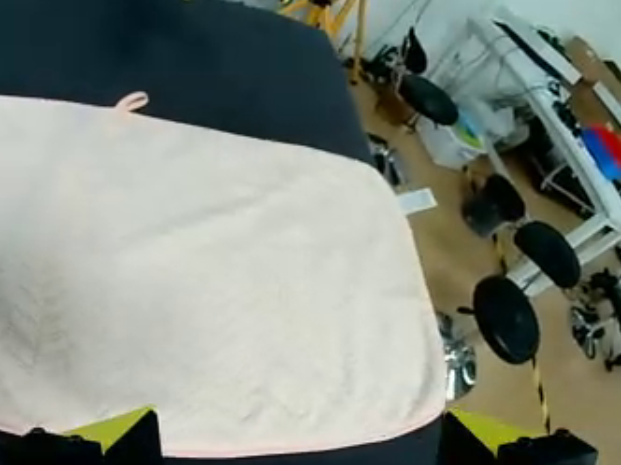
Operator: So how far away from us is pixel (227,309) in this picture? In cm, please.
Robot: Approx. 32.3 cm
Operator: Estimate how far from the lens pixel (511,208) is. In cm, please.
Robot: Approx. 170.1 cm
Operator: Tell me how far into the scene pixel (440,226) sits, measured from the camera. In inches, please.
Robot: Approx. 67.7 in
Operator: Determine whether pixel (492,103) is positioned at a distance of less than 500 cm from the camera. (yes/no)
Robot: Yes
